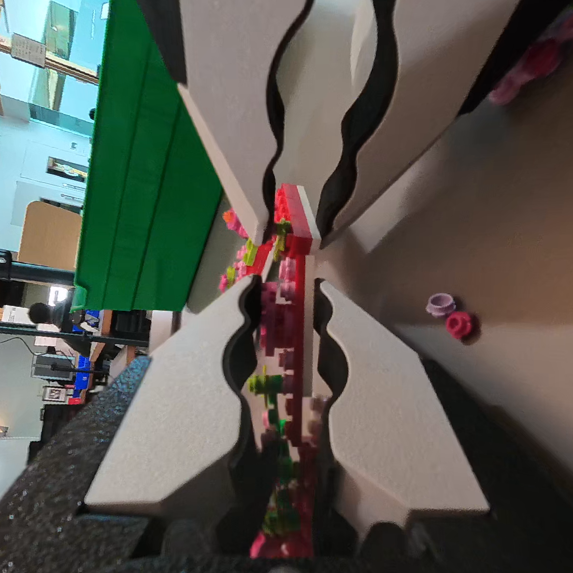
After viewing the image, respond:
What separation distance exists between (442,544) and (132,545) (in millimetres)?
47

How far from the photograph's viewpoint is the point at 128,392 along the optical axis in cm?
8.2

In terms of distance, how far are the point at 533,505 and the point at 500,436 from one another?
0.047 feet

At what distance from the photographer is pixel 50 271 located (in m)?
0.54

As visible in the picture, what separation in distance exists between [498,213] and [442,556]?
3.35 inches

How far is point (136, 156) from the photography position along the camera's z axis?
0.975 ft

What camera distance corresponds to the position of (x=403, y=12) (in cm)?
8.3

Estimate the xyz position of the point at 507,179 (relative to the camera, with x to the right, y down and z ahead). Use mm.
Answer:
(58, -27, 106)

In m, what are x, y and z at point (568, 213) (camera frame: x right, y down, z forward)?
(0.064, -0.015, 0.090)

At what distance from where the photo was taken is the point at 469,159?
11.8 centimetres

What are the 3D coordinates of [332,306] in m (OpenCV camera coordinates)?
(0.013, 0.007, 0.115)

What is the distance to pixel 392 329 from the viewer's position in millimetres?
132

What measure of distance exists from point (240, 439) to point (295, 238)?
0.08 meters

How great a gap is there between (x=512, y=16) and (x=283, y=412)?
12.0 cm

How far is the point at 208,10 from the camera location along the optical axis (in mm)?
81

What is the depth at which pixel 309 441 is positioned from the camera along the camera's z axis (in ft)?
0.41

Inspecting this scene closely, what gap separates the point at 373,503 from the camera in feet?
0.21
